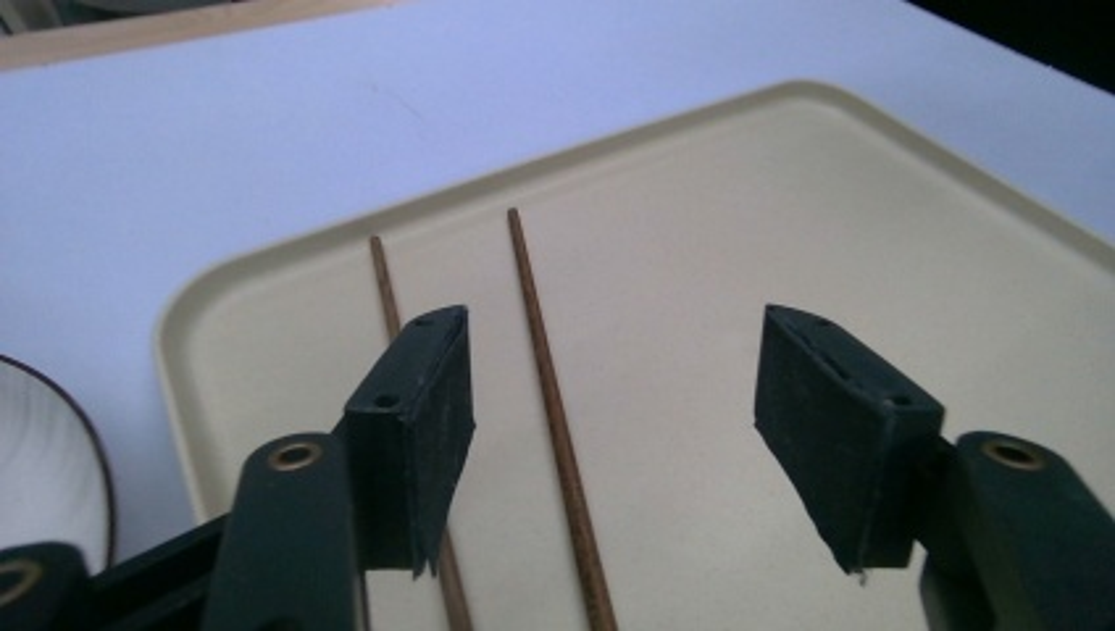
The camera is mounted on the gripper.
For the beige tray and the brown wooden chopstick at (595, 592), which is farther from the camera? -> beige tray
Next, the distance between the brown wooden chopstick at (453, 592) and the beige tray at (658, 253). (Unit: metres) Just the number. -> 0.159
